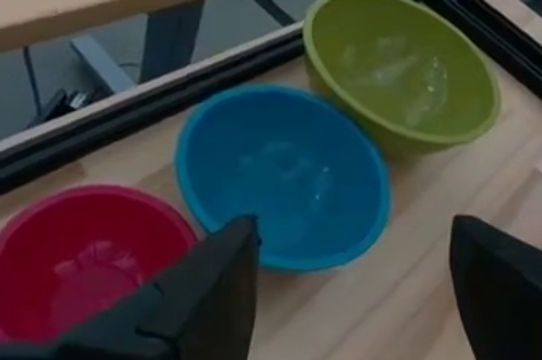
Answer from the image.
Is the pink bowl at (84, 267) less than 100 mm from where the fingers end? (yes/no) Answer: no
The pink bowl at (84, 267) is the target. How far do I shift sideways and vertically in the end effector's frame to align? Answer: left 160 mm, then down 126 mm
